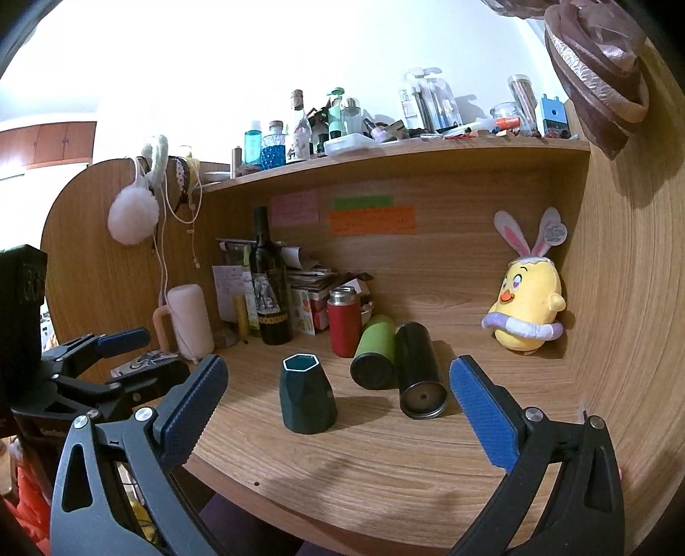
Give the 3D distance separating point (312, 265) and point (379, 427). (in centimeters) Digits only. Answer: 43.5
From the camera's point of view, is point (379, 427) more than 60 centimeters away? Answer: no
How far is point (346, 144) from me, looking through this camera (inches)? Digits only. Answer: 13.6
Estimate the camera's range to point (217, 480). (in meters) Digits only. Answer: 0.224
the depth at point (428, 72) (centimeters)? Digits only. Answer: 41.3
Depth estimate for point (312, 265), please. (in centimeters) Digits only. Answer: 65.2
